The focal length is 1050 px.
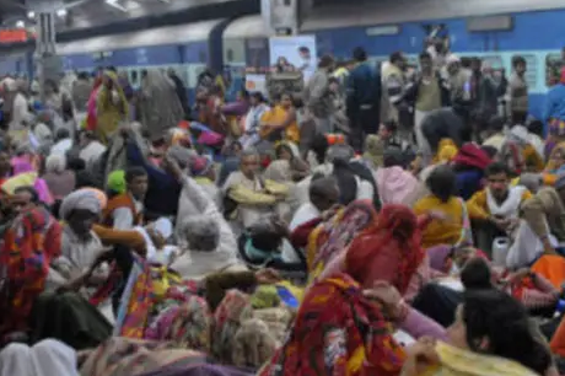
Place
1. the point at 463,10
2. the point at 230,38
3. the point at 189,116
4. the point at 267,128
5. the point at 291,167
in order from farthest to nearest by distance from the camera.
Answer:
the point at 230,38 > the point at 189,116 > the point at 463,10 > the point at 267,128 > the point at 291,167

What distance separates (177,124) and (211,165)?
391 centimetres

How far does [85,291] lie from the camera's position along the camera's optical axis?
587 cm

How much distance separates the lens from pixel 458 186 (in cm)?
800

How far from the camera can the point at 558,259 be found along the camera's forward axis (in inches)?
221

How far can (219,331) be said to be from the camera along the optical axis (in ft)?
14.3

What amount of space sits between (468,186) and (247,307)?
13.2 feet

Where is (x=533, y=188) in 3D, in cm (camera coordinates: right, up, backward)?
(177, 0, -739)

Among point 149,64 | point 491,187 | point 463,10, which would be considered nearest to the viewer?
point 491,187

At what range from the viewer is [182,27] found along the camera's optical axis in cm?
2495

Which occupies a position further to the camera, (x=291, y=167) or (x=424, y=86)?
(x=424, y=86)

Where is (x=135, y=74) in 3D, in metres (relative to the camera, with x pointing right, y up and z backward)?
(-3.72, 2.88, -26.84)

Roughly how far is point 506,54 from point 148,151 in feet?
22.2

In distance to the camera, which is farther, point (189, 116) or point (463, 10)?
point (189, 116)

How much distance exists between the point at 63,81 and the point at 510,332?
65.3 ft

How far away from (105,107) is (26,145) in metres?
1.11

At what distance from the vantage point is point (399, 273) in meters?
4.27

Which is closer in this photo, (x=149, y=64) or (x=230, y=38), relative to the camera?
(x=230, y=38)

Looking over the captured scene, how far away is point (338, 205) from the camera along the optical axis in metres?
6.22

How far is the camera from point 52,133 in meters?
14.6

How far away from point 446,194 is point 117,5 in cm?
3012

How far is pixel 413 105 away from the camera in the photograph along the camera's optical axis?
13.0 meters

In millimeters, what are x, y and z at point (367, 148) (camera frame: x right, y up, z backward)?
(897, 419, -11059)
